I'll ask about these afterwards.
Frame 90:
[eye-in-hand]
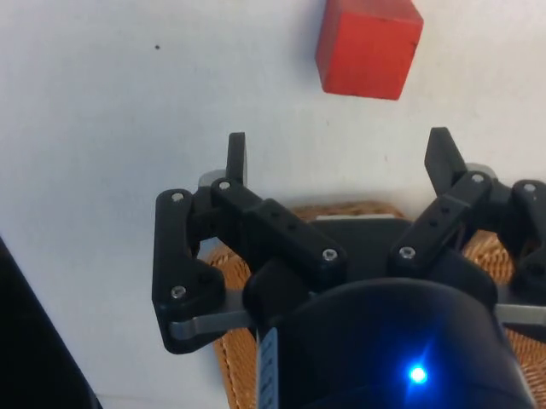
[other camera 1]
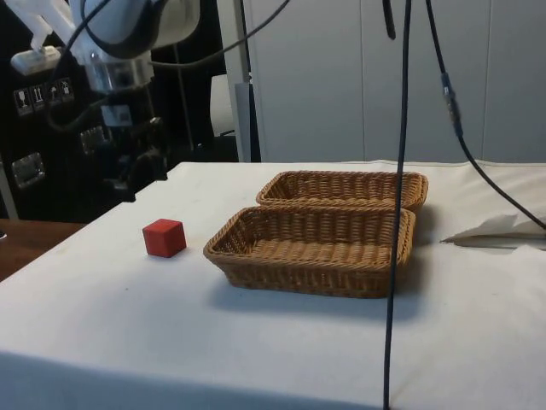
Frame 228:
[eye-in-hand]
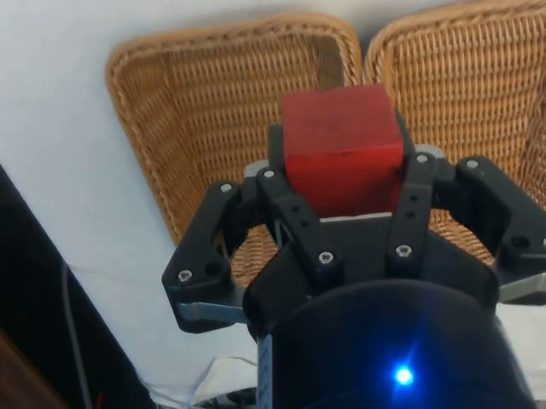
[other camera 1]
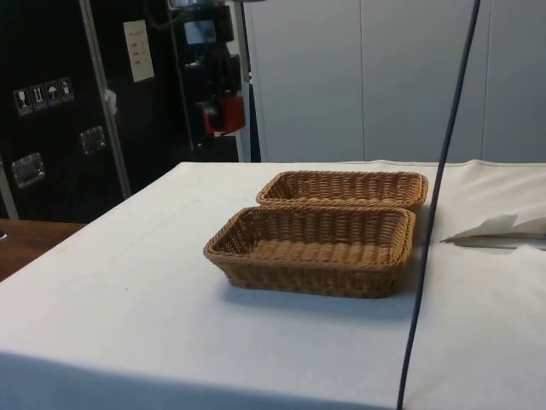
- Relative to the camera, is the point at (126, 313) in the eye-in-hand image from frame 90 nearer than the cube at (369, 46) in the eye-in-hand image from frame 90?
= no
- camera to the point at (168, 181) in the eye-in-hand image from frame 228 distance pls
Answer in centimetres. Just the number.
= 49.0
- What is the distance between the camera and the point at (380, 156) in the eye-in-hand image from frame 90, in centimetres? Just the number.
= 40.6
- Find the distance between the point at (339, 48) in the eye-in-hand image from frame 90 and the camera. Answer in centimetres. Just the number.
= 29.2
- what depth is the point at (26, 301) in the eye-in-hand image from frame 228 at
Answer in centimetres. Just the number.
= 115.5
